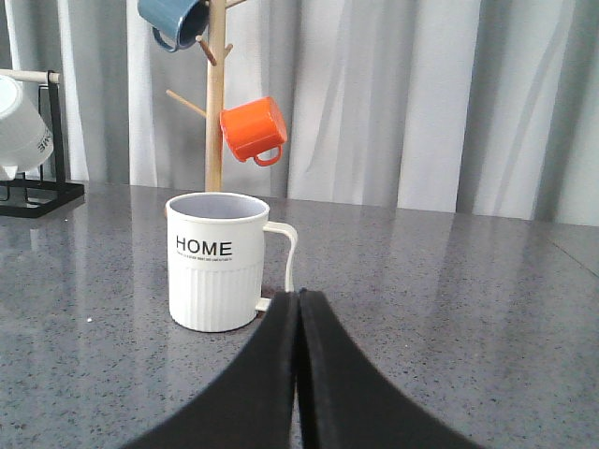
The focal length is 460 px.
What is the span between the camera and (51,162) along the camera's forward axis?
2.270 ft

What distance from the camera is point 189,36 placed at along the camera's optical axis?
1.991ft

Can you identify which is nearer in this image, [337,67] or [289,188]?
[337,67]

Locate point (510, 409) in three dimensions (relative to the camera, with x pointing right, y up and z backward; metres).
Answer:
(0.143, -0.130, -0.310)

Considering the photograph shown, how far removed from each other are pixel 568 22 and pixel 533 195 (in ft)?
0.85

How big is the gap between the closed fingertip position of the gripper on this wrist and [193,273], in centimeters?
25.0

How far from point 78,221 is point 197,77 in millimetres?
300

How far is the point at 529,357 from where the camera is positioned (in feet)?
1.22

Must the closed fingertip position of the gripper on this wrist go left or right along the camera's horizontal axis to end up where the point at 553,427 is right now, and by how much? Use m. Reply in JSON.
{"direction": "right", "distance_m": 0.161}

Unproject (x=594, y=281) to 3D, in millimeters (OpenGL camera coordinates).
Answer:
(342, -77, -532)

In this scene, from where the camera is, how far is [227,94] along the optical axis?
729mm

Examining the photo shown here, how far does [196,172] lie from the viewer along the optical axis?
80.6 cm

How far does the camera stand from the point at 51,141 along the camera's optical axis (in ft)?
2.02

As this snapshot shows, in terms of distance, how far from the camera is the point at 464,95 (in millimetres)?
692

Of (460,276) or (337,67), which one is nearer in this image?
(460,276)

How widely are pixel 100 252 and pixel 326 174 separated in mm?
378

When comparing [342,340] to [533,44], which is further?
[533,44]

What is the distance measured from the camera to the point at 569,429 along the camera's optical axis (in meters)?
0.29

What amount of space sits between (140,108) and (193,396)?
56.3 cm

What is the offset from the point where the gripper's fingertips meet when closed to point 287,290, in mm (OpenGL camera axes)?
(-10, -33, -272)

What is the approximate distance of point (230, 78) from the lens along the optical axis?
0.72 metres

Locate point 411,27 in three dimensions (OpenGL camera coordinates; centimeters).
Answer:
(17.2, 27.9, -69.6)

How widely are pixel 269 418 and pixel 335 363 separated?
1.9 cm

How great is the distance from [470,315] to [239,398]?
406 millimetres

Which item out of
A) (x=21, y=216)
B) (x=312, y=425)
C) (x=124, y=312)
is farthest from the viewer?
(x=21, y=216)

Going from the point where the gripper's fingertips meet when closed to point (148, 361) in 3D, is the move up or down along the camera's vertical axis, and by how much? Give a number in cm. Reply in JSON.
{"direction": "down", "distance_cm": 7.3}

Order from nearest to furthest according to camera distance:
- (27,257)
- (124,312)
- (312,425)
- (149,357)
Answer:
(312,425) → (149,357) → (124,312) → (27,257)
